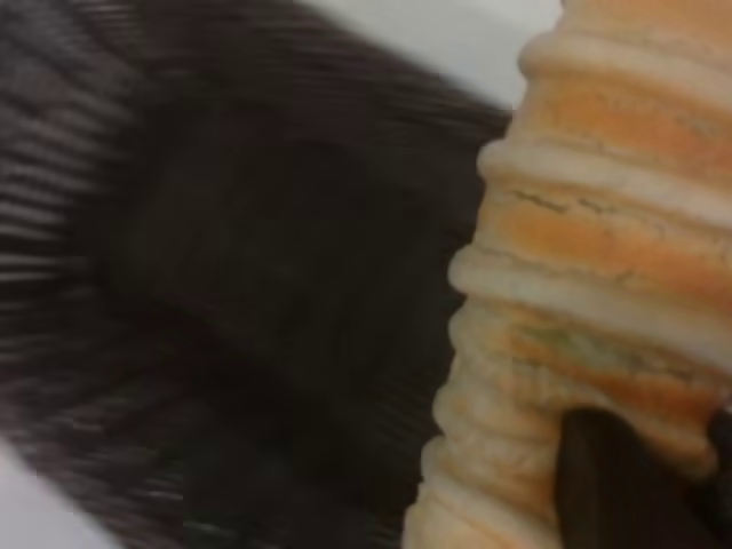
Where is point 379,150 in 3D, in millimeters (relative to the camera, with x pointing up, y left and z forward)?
(62, -9, 332)

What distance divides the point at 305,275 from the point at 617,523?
0.837ft

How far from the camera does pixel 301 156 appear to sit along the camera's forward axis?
344 millimetres

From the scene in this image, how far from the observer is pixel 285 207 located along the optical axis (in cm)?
34.1

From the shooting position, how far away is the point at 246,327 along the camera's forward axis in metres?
0.34

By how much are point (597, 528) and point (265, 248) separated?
0.882 feet

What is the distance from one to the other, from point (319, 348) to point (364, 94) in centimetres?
12.2

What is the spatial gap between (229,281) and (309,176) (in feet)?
0.21

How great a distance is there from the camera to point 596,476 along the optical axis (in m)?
0.10

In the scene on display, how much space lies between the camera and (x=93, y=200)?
1.222 ft

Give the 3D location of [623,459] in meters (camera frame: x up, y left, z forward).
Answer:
(-0.026, -0.039, 0.103)

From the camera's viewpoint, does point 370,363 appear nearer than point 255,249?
Yes

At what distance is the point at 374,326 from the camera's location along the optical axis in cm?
32.1

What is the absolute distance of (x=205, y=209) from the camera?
35.5 centimetres

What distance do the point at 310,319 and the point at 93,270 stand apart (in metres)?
0.12

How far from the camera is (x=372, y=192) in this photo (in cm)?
33.1

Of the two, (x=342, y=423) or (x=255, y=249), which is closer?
(x=342, y=423)

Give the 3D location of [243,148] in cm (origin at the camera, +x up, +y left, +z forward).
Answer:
(6.7, 5.9, 35.3)

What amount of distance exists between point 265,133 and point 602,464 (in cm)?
28.1

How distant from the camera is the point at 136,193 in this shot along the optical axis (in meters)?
0.37

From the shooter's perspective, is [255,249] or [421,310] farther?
[255,249]
